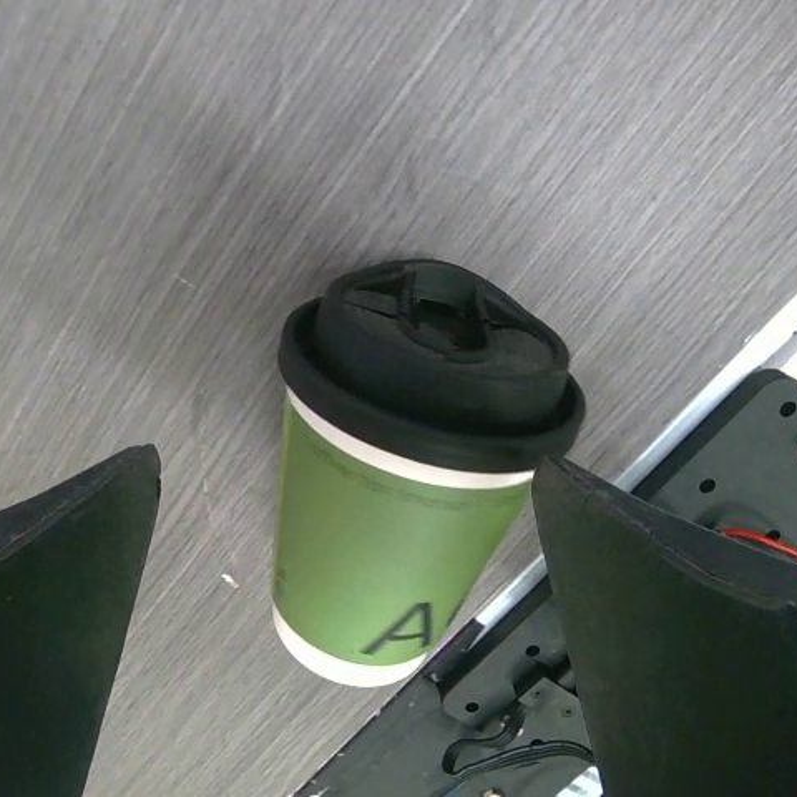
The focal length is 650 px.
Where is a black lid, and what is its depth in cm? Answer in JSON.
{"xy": [414, 356], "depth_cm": 15.5}
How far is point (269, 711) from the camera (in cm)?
29.7
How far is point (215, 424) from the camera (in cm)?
24.4
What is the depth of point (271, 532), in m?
0.26
